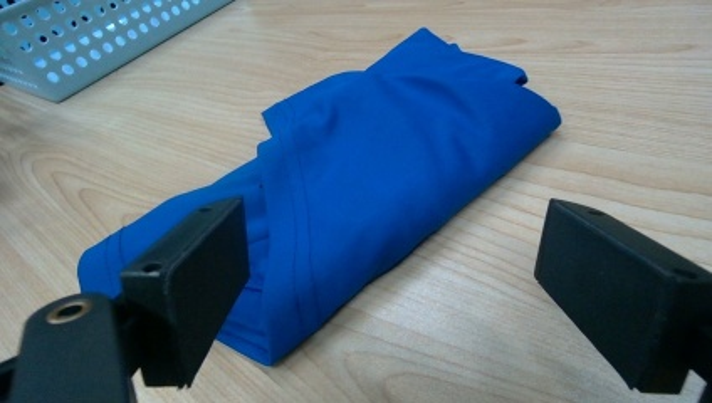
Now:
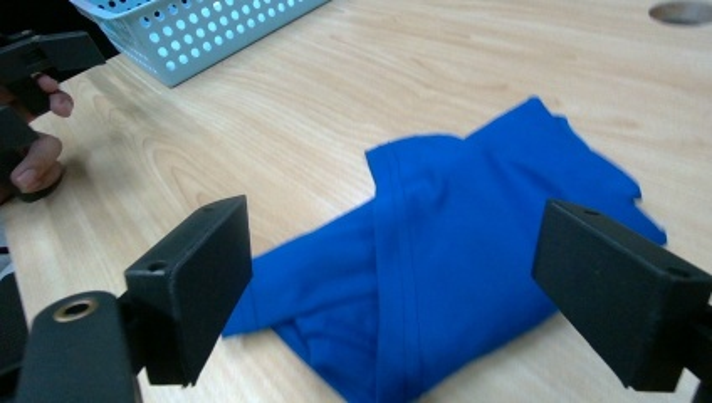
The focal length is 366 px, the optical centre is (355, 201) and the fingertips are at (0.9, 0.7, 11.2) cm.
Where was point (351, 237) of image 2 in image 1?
[244, 185]
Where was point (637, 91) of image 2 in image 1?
[519, 16]
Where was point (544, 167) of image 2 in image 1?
[437, 79]
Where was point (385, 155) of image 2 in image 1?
[281, 108]
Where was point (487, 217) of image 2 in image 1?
[385, 130]
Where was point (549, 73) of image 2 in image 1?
[440, 17]
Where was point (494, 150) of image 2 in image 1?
[392, 73]
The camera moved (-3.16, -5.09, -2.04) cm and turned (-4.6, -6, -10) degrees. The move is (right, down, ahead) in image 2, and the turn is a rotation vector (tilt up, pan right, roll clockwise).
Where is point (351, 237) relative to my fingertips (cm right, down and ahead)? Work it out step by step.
Match in image 1: (244, 185)
Lens distortion: small
Corrected for the turn = (244, 185) rotated by (4.6, 6, 10) degrees = (291, 141)
Parallax in y = 141 - 237 = -96 px
Pixels from centre = 141 - 201 = -60 px
Depth = (focal length * move down - pixels from centre * move ahead) / parallax = (366 * (-5.09) - (-60) * (-2.04)) / (-96) = (-1862.94 - 122.4) / (-96) = -1985.34 / (-96) = 20.7 cm
Right of the camera = (x - centre x) * depth / focal length = (351 - 355) * 20.7 / 366 = -0.2 cm
Down from the camera = (y - centre y) * depth / focal length = (237 - 201) * 20.7 / 366 = 2.0 cm
From the fingertips = (right, down, depth) - fingertips = (-0.2, 2.0, 20.7) - (0.9, 0.7, 11.2) = (-1.1, 1.3, 9.5) cm
If I closed now, would that point be between the fingertips? no
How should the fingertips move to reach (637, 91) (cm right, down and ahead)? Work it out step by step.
Match in image 1: (519, 16)
Lens distortion: small
Corrected for the turn = (519, 16) rotated by (4.6, 6, 10) degrees = (612, 4)
Parallax in y = 4 - 91 = -87 px
Pixels from centre = 4 - 201 = -197 px
Depth = (focal length * move down - pixels from centre * move ahead) / parallax = (366 * (-5.09) - (-197) * (-2.04)) / (-87) = (-1862.94 - 401.88) / (-87) = -2264.82 / (-87) = 26.0 cm
Right of the camera ≈ 20.2 cm
Down from the camera ≈ -7.9 cm
From the fingertips = (right, down, depth) - fingertips = (20.2, -7.9, 26.0) - (0.9, 0.7, 11.2) = (19.3, -8.6, 14.8) cm
If I closed now, would that point be between the fingertips? no
